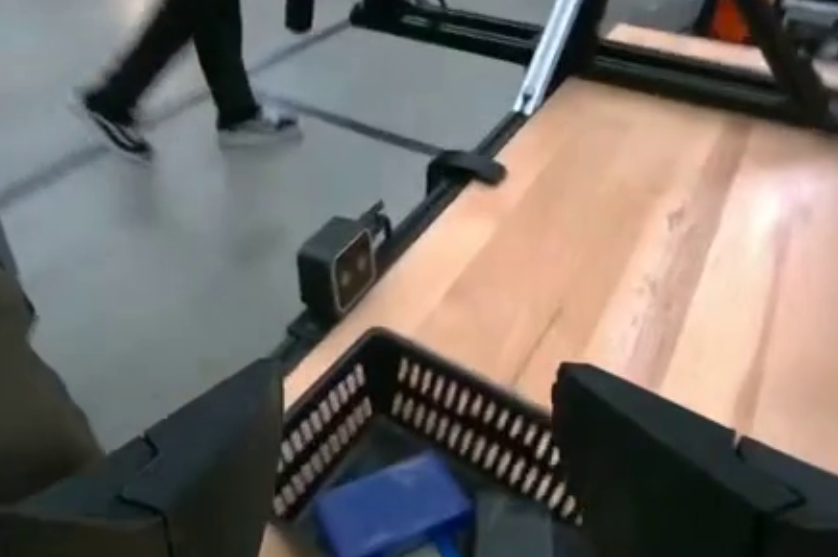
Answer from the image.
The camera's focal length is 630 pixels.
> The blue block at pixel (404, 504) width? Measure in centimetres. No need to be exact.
3 centimetres
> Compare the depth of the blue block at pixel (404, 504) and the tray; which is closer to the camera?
the blue block
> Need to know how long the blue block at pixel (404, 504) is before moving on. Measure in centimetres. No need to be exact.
6 centimetres
